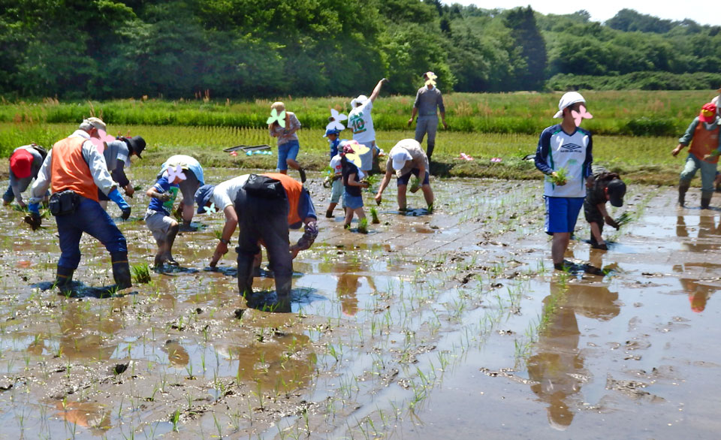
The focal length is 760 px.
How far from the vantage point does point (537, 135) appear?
23.1 meters

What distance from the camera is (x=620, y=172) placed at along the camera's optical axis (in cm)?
1523

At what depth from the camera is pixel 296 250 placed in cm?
725

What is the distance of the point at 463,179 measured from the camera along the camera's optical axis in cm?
1585

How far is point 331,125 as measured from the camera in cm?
1075

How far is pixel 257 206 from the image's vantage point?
6613 mm

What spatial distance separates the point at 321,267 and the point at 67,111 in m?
24.5

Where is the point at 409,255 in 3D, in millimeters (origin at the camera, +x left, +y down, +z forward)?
(-575, 417, 8914)

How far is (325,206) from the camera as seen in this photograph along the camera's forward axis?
41.3 feet

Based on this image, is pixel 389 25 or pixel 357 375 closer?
pixel 357 375

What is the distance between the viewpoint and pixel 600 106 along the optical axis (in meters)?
35.3

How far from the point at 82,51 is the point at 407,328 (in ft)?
144

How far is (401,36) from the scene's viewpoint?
65.7 metres

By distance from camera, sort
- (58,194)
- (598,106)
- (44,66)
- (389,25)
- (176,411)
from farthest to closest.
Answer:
(389,25), (44,66), (598,106), (58,194), (176,411)

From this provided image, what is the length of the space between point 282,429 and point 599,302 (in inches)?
147

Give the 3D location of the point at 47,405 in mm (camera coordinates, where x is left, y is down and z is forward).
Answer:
(1895, 1122, 4621)

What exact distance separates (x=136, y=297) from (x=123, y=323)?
78cm

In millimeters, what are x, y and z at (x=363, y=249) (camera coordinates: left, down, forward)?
(-41, 361, 9289)

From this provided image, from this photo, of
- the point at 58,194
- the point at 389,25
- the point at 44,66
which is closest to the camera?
the point at 58,194

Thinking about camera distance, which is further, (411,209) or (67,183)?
(411,209)

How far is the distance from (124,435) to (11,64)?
45572 millimetres

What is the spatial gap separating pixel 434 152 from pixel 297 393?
13.5 meters
